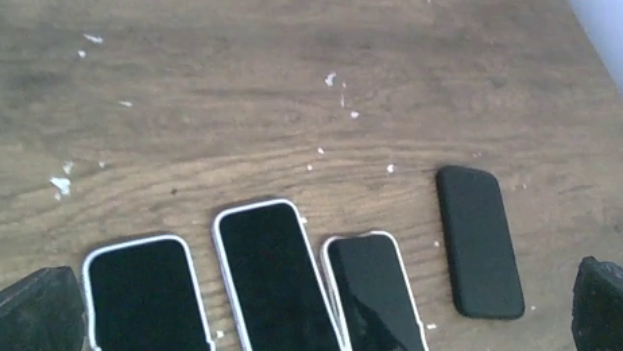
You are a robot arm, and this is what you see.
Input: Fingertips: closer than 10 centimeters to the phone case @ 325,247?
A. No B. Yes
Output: A.
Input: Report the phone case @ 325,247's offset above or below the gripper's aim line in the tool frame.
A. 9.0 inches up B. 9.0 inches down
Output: B.
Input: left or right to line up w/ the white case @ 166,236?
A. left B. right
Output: A.
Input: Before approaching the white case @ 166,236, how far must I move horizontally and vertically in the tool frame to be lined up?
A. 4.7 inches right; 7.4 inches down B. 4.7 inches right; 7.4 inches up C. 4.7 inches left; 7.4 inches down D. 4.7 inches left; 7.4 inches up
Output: C.
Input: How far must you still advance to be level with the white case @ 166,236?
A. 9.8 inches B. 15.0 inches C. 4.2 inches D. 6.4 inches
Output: A.
